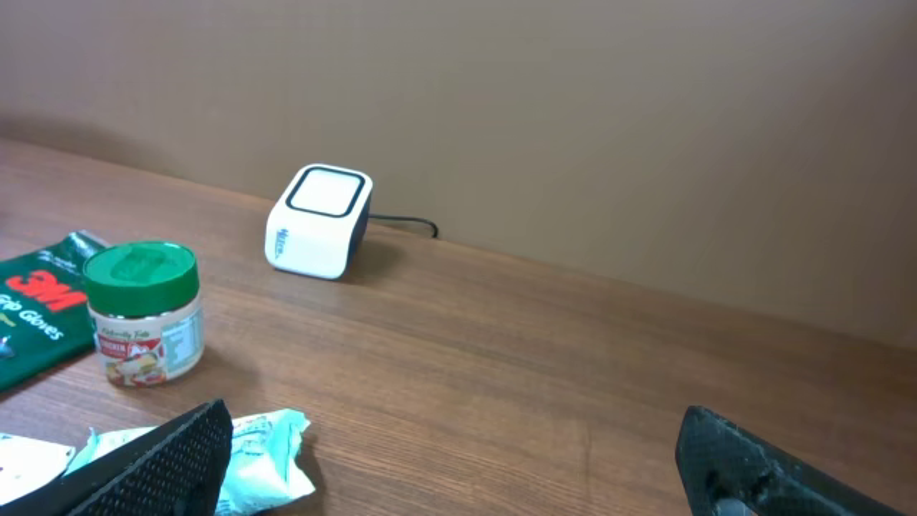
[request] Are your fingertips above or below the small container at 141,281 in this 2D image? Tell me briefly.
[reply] In the 2D image, the fingertips are below the small container at 141,281.
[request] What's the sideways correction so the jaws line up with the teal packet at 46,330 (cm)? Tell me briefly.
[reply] Close to 29.7 cm to the left.
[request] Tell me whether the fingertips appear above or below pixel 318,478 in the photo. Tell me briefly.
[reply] The fingertips appear above pixel 318,478 in the photo.
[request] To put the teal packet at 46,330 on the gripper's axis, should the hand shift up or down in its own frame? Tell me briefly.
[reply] Shift down.
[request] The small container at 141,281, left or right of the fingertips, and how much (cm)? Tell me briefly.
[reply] Approximately 20.1 cm to the left.
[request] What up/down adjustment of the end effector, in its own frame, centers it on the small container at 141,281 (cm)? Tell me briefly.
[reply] Shift 6.6 cm down.
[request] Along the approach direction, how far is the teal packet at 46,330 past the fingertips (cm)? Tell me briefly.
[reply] Roughly 20.8 cm.
